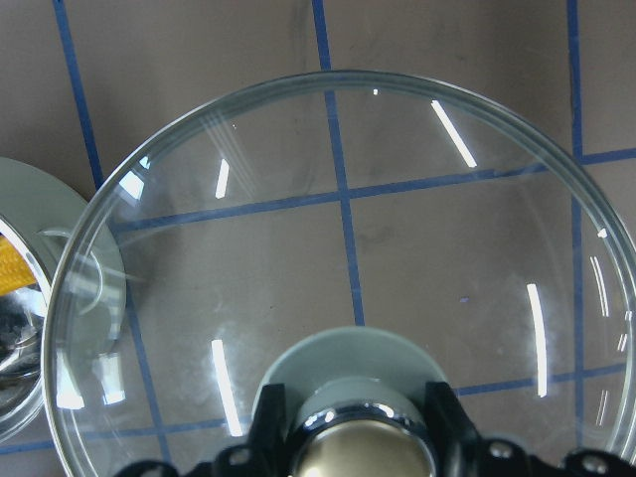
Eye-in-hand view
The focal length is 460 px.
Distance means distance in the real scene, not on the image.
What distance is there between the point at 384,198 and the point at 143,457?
roughly 15.6 inches

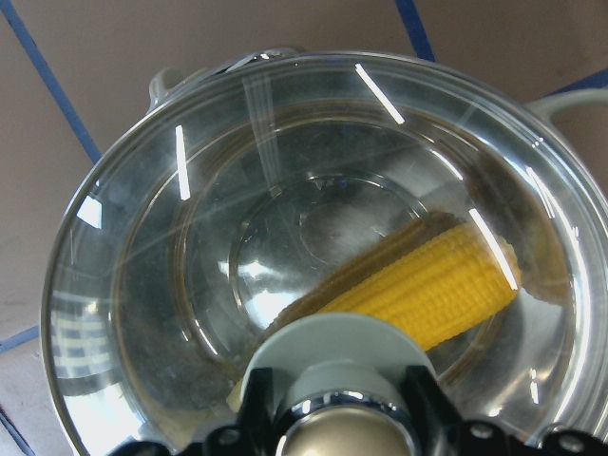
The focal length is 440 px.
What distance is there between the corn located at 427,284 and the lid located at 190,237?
roughly 5.2 inches

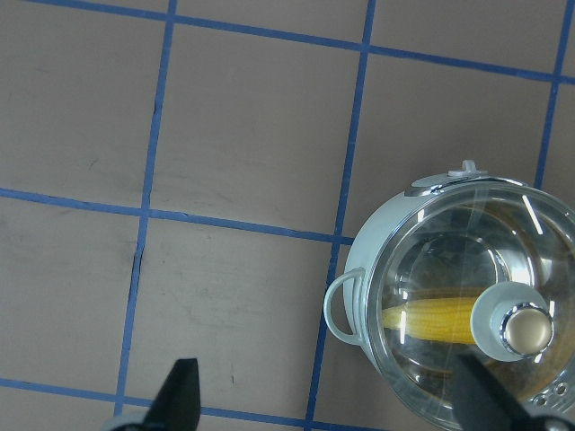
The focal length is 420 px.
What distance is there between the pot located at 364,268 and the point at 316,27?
roughly 12.0 inches

